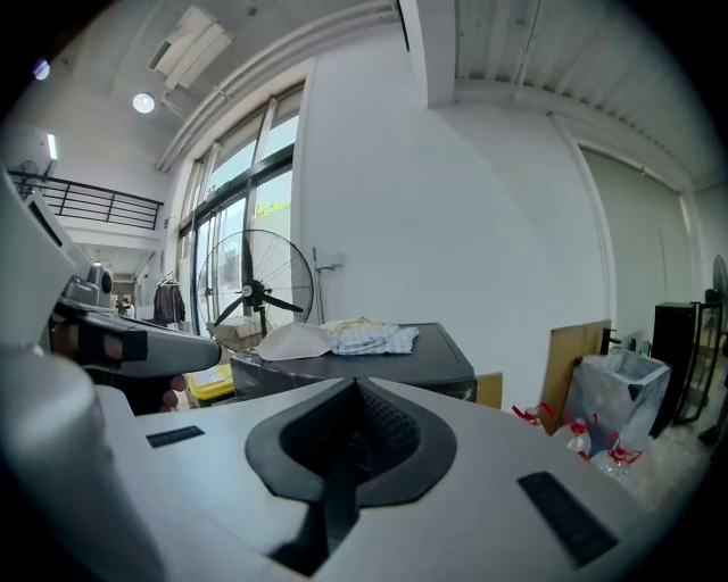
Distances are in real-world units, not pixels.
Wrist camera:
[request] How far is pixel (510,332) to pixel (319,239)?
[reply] 52.2 inches
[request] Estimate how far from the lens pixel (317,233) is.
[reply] 44.0 inches
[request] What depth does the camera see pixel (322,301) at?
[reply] 43.1 inches
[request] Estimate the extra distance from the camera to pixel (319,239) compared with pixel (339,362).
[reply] 29.5 inches
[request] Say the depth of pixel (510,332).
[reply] 31.7 inches
